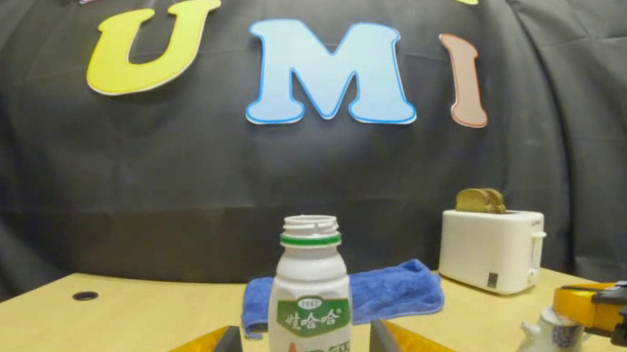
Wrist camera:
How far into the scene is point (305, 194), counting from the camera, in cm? About 61.4 centimetres from the camera.
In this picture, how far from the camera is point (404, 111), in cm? Somewhere near 65.9 centimetres.
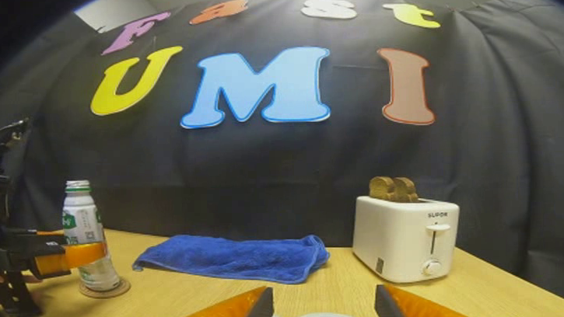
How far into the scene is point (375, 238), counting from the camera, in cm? About 39.5 centimetres from the camera.
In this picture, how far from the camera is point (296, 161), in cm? Somewhere near 55.6 centimetres.
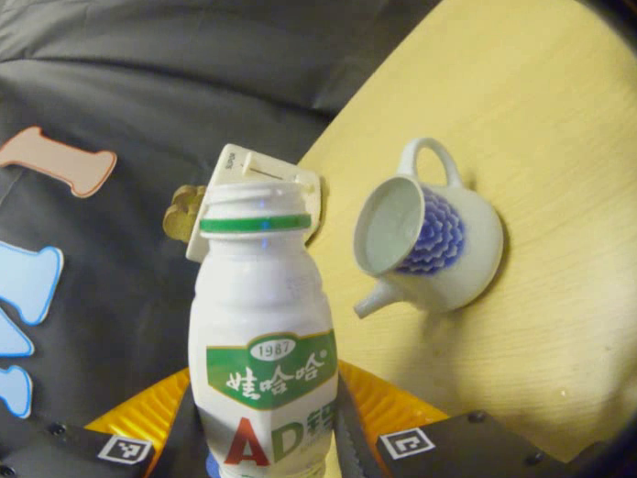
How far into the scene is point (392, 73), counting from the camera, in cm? About 40.7 centimetres from the camera.
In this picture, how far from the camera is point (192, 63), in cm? Somewhere near 53.0 centimetres.
